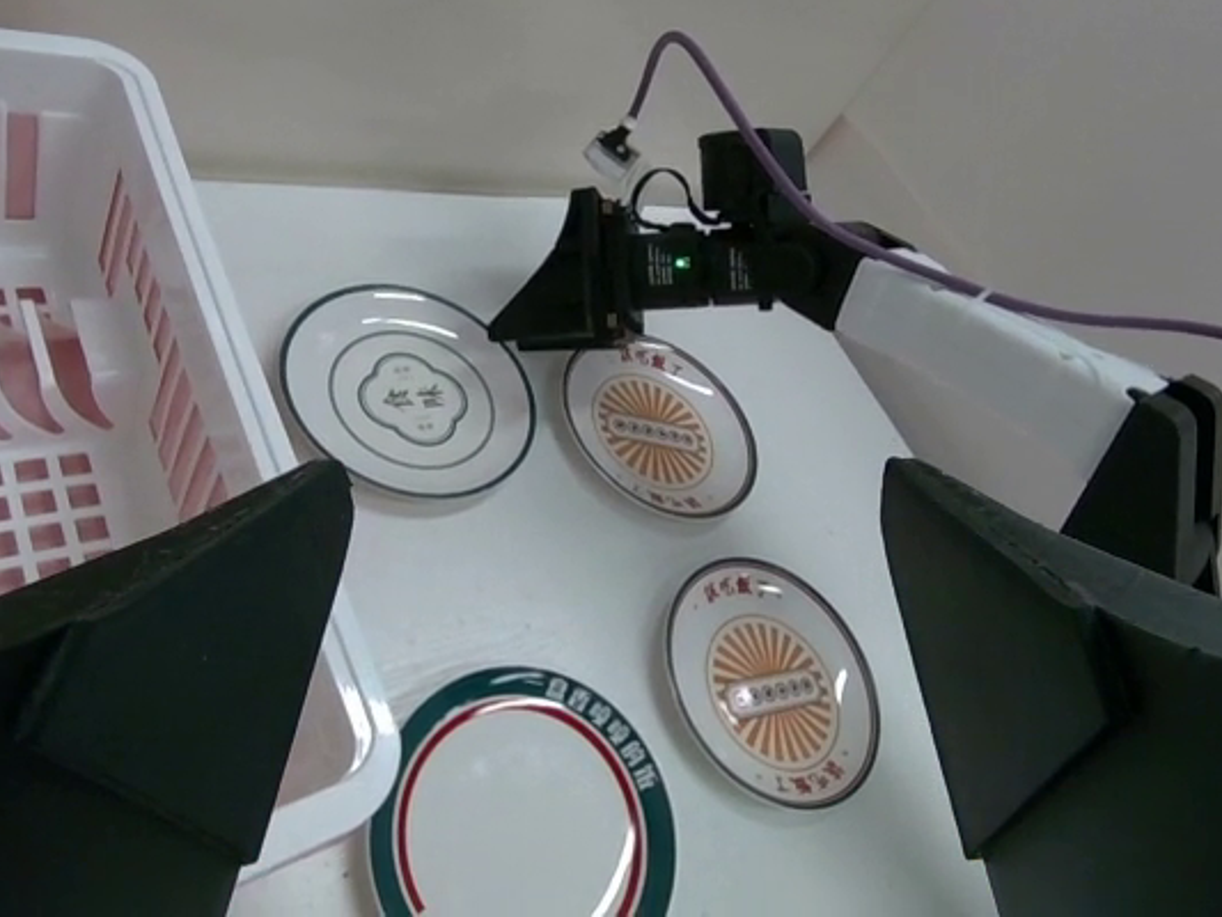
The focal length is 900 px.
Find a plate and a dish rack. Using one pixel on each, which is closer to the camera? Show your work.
Plate: pixel (400, 388), depth ≈ 62.2 cm
Dish rack: pixel (90, 406), depth ≈ 47.5 cm
Comparison: 47.5 < 62.2
Closer to the camera: dish rack
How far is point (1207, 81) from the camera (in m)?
0.713
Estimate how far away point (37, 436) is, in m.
0.462
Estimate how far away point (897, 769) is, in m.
0.639
